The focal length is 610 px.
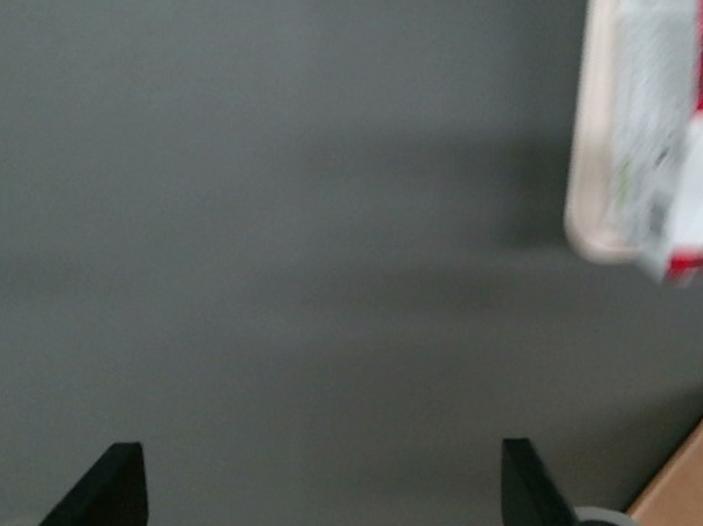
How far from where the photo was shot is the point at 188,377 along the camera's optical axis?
0.468 meters

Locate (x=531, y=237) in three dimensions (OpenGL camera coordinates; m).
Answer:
(0.129, 0.019, -0.434)

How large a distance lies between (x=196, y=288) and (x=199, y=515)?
207 millimetres

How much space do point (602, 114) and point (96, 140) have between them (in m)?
0.334

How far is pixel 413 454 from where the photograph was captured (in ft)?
1.637

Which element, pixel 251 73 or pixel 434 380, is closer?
pixel 251 73

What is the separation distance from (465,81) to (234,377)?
0.273 m

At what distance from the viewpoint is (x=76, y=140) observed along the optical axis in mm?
401

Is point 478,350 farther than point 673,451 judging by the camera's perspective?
No

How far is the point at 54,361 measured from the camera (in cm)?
46.0

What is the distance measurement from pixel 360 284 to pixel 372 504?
202mm

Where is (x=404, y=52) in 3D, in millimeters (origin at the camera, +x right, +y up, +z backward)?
(34, 135, -387)

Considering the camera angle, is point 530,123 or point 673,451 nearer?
point 530,123

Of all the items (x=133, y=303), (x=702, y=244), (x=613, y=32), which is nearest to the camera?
(x=702, y=244)

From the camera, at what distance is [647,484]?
0.517 m

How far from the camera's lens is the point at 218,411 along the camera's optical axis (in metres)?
0.479

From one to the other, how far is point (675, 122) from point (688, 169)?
0.029 metres

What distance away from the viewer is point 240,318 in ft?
1.480

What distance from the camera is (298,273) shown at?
0.440 m

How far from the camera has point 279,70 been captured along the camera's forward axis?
1.276ft

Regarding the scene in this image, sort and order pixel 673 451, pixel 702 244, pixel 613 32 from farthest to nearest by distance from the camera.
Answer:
pixel 673 451, pixel 613 32, pixel 702 244

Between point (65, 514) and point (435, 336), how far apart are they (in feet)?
1.192

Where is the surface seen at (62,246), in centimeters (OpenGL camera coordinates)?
(-20.1, 1.2, -42.7)
